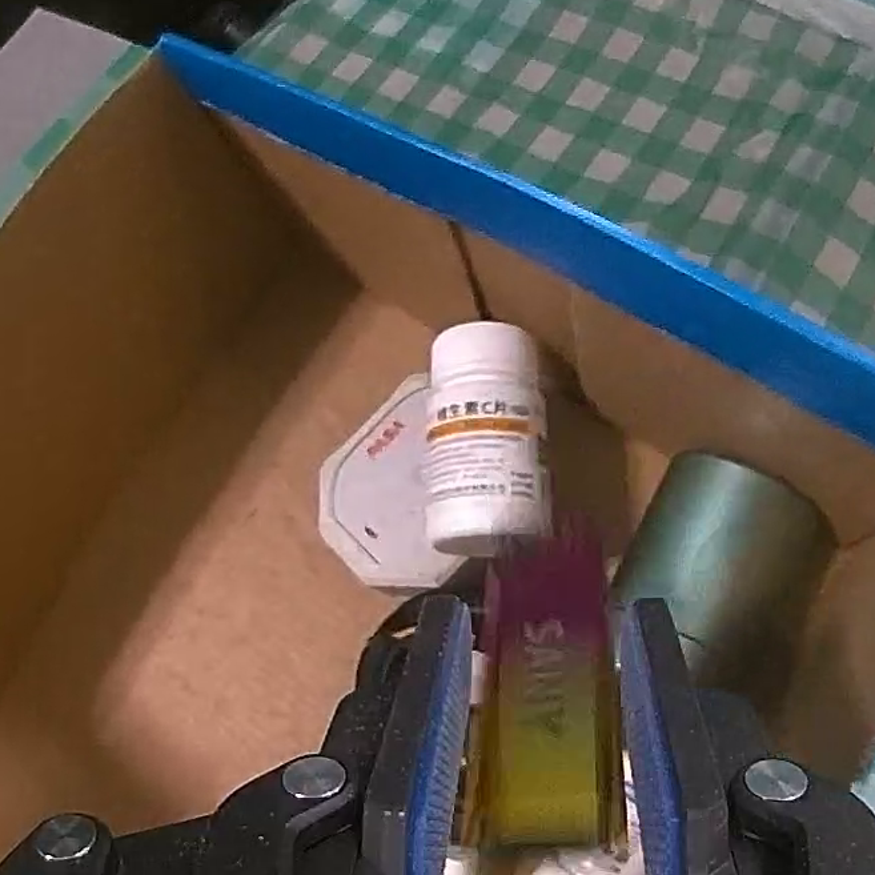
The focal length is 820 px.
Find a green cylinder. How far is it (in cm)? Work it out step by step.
Location: (729, 545)
Edges: (633, 537), (806, 611)
Apparent size = √((806 − 633)² + (611 − 537)²) = 188 px
Actual size ≈ 4.9 cm
Depth = focal length × actual size / apparent size = 820 × 4.9 / 188 = 21.4 cm
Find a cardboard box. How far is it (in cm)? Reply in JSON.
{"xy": [63, 587], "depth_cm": 25.2}
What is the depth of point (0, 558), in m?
0.219
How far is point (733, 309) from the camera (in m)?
0.146
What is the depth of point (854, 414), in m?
0.150
